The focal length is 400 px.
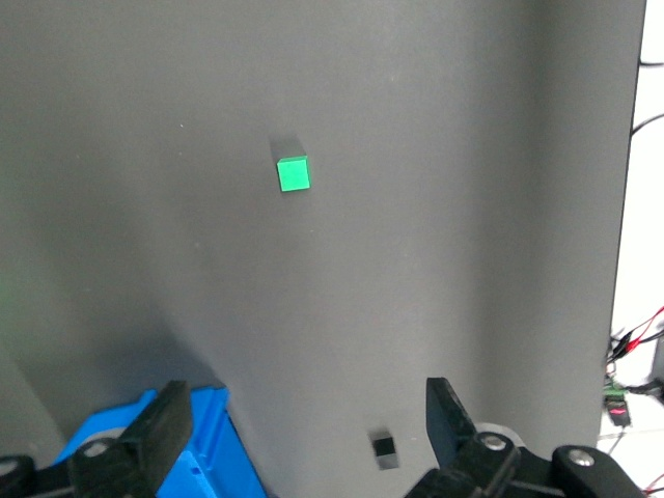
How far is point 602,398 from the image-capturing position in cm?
66.1

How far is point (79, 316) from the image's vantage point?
60.3cm

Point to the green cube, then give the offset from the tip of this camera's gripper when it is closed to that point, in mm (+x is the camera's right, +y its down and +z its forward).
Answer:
[293, 174], offset (-42, -160, 338)

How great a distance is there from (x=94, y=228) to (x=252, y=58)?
0.315m

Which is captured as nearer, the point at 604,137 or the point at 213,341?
the point at 604,137

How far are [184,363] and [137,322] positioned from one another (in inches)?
3.81

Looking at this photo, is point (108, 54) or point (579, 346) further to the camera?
point (579, 346)

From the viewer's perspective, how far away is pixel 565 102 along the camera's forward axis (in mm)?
491

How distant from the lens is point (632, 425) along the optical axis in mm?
687

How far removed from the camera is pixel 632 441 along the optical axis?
0.698 meters

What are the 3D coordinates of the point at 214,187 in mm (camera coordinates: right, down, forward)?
(-160, -88, 531)

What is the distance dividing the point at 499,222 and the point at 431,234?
0.094m

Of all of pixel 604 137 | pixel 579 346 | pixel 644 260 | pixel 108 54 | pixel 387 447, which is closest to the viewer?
pixel 108 54

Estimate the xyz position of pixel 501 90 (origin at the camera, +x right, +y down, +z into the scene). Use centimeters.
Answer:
(20.3, -19.8, 48.6)

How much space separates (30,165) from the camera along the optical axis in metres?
0.519

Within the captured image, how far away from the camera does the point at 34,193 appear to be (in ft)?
1.747

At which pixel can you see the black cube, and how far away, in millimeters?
(384, 449), 699 millimeters

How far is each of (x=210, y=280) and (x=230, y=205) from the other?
118 millimetres

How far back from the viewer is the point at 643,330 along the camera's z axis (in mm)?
615
